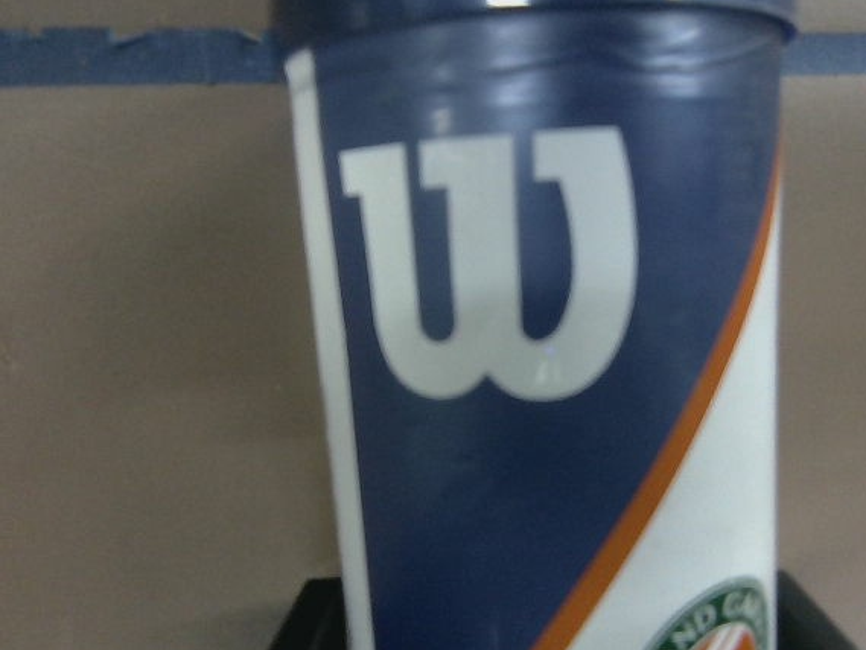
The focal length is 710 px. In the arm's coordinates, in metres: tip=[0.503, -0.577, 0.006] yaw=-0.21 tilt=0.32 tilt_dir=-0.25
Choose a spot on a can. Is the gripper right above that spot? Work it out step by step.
Can: at (539, 151)
Where the gripper would land: (524, 572)
Gap right in the image ≈ -0.019 m (measured in the arm's xy plane; from this camera angle, the point appears right of the landing spot)
Gap up in the image ≈ 0.090 m
Image right, in the arm's axes = (cos(yaw), sin(yaw)) = (cos(-0.21), sin(-0.21)) = (0.978, -0.208)
Image up, in the arm's axes = (-sin(yaw), cos(yaw)) = (0.208, 0.978)
Move = gap right * image right + gap up * image up = -0.019 * (0.978, -0.208) + 0.090 * (0.208, 0.978) = (0.000, 0.092) m
Target = tip + move = (0.503, -0.577) + (0.000, 0.092) = (0.503, -0.485) m
Length of the move = sqrt(0.000^2 + 0.092^2) = 0.092 m
Lined up (within 0.02 m)? 0.092 >= 0.02, so no
